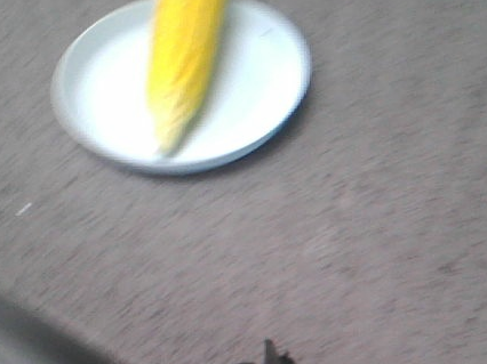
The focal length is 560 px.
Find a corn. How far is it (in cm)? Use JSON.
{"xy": [188, 15], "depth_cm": 40.7}
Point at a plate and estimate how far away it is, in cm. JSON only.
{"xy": [262, 75], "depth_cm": 44.3}
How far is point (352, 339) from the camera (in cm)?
32.4
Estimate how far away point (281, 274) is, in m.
0.348
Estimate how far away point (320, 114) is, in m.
0.426
